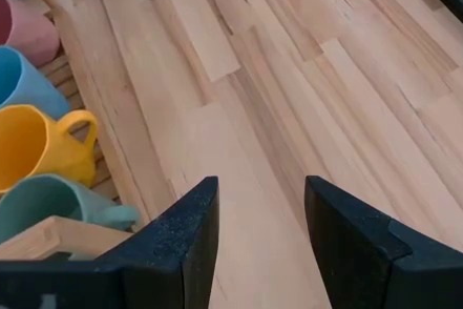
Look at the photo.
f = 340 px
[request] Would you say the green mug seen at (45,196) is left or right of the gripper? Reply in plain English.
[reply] Relative to my fingers, the green mug seen at (45,196) is on my left.
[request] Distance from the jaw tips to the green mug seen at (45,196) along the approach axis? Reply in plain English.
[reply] Counting only the direction the gripper points, the green mug seen at (45,196) is ahead of the jaw tips by 0.175 metres.
